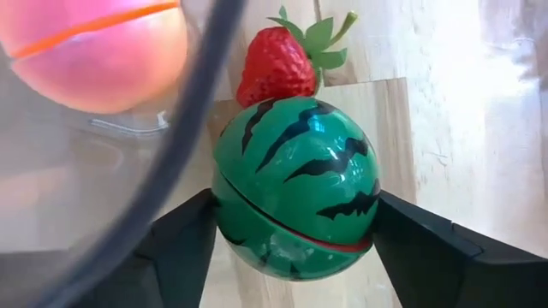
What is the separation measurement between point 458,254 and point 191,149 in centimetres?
10.5

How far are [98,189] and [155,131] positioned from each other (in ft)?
0.117

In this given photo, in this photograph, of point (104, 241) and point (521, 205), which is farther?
point (521, 205)

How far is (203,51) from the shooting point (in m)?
0.123

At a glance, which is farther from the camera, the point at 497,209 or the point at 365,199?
the point at 497,209

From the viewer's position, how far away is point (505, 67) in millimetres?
149

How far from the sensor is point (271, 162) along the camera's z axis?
7.9 centimetres

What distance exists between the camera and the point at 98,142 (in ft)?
0.394

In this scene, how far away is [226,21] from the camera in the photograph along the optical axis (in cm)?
12.4

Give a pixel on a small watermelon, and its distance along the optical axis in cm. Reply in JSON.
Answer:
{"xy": [294, 197], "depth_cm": 7.8}

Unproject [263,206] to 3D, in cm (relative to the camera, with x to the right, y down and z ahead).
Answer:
(-0.2, 1.5, 7.9)

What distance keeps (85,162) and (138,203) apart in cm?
2.8

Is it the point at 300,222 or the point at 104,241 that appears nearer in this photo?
the point at 300,222

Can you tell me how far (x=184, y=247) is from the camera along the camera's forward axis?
7.1 cm

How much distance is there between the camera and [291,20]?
128mm

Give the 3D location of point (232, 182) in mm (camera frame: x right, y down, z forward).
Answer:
(-12, 9, 84)

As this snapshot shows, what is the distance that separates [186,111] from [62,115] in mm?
51

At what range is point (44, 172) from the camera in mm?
118
